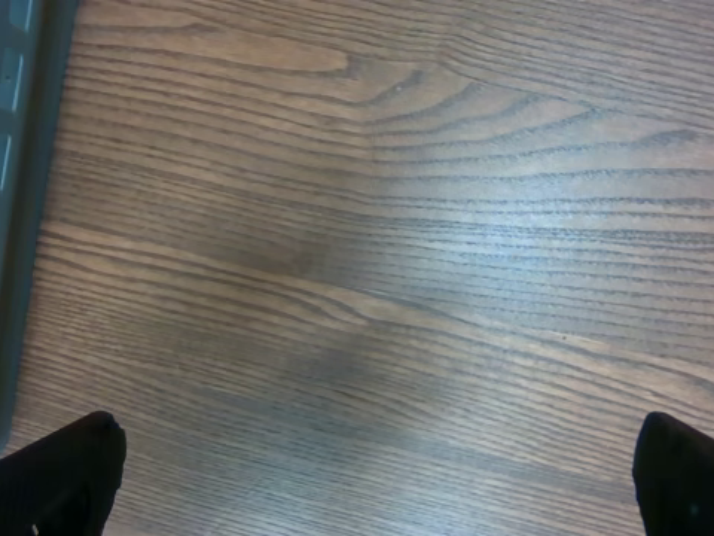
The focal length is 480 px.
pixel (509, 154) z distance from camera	9.9 inches
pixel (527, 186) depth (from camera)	9.9 inches
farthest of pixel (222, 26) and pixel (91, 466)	Pixel (222, 26)
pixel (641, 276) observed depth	9.8 inches
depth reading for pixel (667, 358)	9.8 inches
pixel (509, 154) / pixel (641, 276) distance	3.7 inches
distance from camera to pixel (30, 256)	10.4 inches
